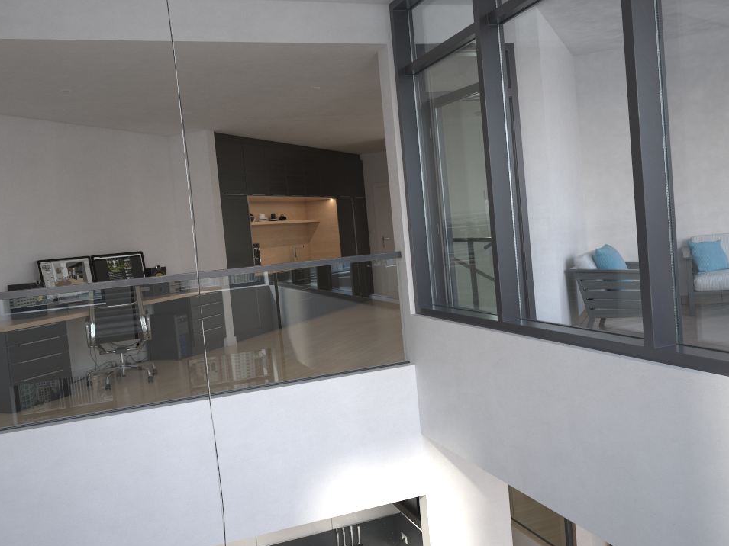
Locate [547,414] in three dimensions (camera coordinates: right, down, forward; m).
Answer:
(1.00, 0.77, 3.70)

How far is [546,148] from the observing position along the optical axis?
12.3 ft

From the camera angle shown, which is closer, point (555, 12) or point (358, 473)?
point (555, 12)

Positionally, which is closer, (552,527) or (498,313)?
(498,313)

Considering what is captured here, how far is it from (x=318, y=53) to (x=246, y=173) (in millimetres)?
3990

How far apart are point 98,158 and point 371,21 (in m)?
3.90

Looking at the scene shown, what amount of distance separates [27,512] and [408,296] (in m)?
3.02

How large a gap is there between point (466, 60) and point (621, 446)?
2.60 meters

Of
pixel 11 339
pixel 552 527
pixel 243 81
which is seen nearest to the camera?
pixel 11 339

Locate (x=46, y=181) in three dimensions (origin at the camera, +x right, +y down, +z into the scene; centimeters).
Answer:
(-323, -94, 689)

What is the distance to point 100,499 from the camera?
4.57 m

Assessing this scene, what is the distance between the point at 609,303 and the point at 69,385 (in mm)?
3480

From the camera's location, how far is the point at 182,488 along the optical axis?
4748 mm

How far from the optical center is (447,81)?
4.70 meters

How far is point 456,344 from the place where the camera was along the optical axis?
4639mm

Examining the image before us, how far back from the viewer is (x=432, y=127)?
4.99 meters

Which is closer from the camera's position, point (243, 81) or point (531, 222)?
point (531, 222)

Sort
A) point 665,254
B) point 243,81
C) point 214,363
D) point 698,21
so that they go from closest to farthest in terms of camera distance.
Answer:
1. point 698,21
2. point 665,254
3. point 214,363
4. point 243,81

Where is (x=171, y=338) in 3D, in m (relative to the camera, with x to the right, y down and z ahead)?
(-1.36, 0.46, 4.79)

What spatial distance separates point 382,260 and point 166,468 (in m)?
2.19

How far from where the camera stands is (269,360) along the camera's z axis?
5043 mm

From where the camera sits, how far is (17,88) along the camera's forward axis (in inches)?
218

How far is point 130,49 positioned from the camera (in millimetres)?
4743
